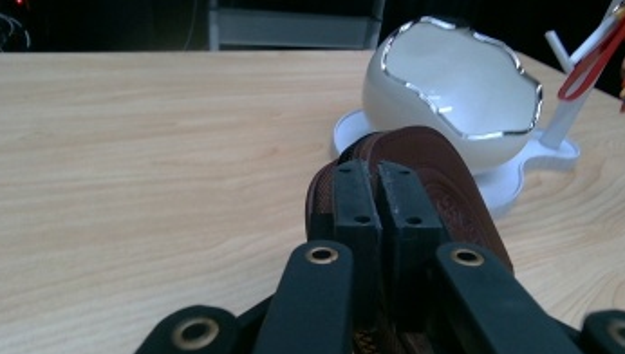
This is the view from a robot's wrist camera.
lens-to-pixel x=559, y=251 distance:
0.276m.
distance from camera to pixel x=604, y=233:
0.299m.
pixel x=306, y=89 depth estimate:
0.451m.
lens-to-pixel x=44, y=176 distance:
0.278m.
depth order pixel x=179, y=159 vs pixel x=555, y=130 - farther:
Pixel x=555, y=130.
lens-to-pixel x=94, y=232 distance:
0.243m.
pixel x=604, y=233–pixel x=306, y=89 distance:
0.319m.
